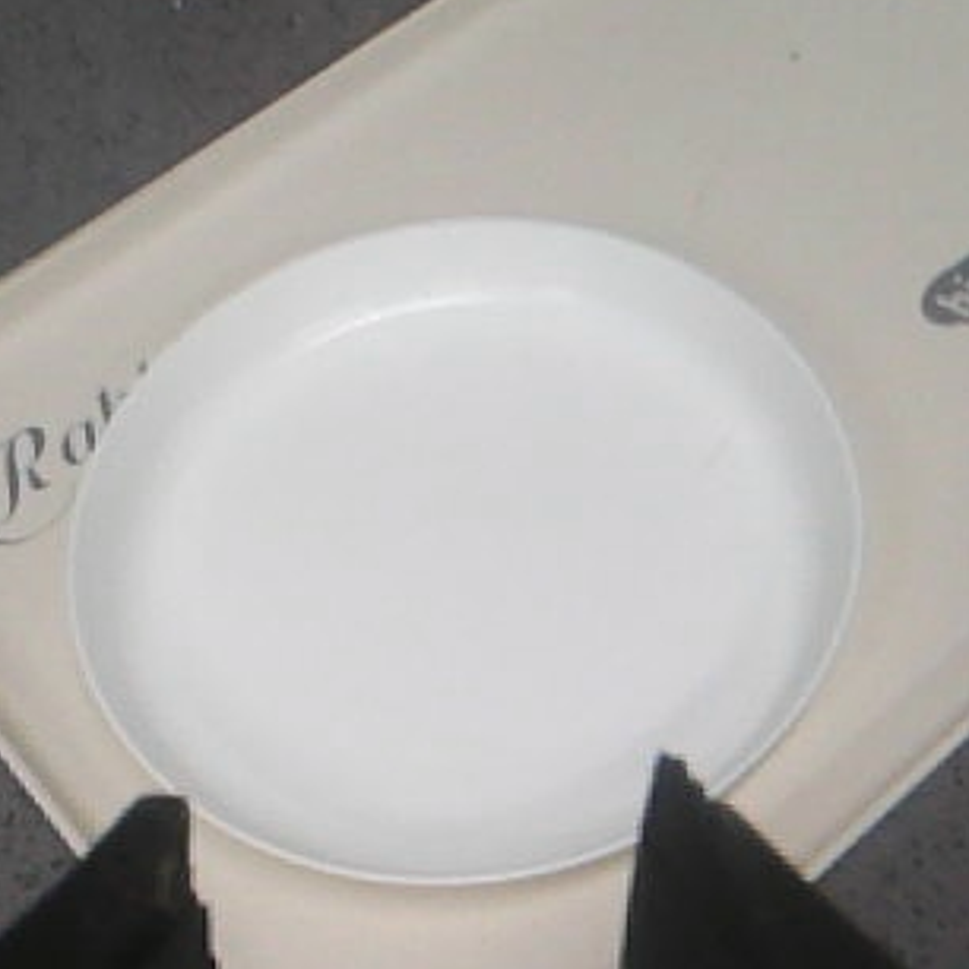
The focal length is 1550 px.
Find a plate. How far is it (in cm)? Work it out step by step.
Pixel: (470, 524)
Edge pixels: (71, 551), (856, 551)
Size in the image = 856 − 71 = 785 px
Actual size ≈ 18.2 cm
Distance from the camera = focal length × actual size / size in the image = 1550 × 18.2 / 785 = 35.9 cm
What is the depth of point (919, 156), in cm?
43.2
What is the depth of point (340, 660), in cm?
36.1
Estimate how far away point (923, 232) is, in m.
0.416
